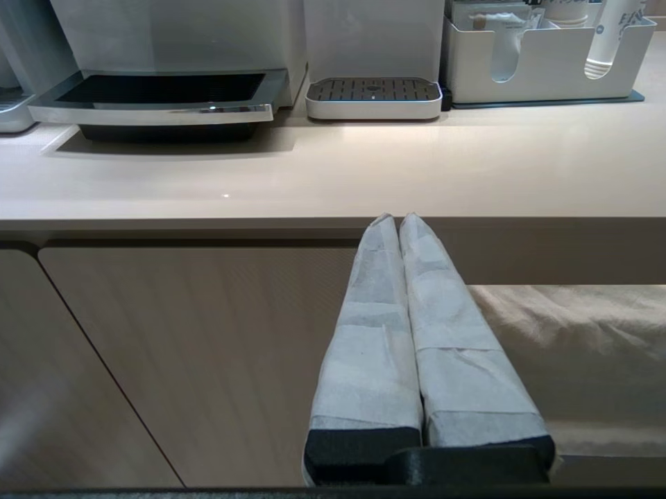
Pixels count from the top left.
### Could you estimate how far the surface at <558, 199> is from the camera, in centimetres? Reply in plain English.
In camera coordinates, the surface at <558, 199> has a depth of 47.0 cm.

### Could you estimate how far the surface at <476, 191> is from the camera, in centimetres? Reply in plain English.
In camera coordinates, the surface at <476, 191> has a depth of 48.9 cm.

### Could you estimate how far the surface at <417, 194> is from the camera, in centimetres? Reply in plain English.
In camera coordinates, the surface at <417, 194> has a depth of 48.9 cm.

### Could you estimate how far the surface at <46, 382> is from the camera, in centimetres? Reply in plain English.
In camera coordinates, the surface at <46, 382> has a depth of 69.5 cm.

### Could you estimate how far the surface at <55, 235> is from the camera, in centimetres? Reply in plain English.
In camera coordinates, the surface at <55, 235> has a depth of 52.0 cm.

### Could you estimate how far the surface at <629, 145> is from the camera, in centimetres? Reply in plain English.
In camera coordinates, the surface at <629, 145> has a depth of 55.5 cm.

